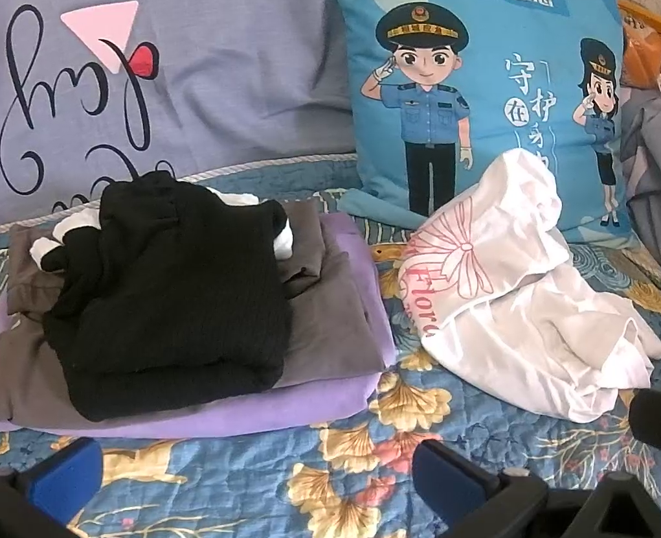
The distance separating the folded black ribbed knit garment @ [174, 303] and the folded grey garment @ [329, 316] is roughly eleven centimetres.
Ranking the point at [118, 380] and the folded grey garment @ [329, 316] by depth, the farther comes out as the folded grey garment @ [329, 316].
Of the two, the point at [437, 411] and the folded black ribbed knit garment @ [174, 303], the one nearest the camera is the folded black ribbed knit garment @ [174, 303].
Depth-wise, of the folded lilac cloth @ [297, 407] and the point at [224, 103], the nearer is the folded lilac cloth @ [297, 407].
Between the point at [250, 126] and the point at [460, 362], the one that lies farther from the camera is the point at [250, 126].
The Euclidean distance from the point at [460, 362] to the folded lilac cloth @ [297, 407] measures fourteen centimetres.
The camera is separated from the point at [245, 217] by thirty-seven centimetres.
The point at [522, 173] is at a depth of forty-three centimetres.
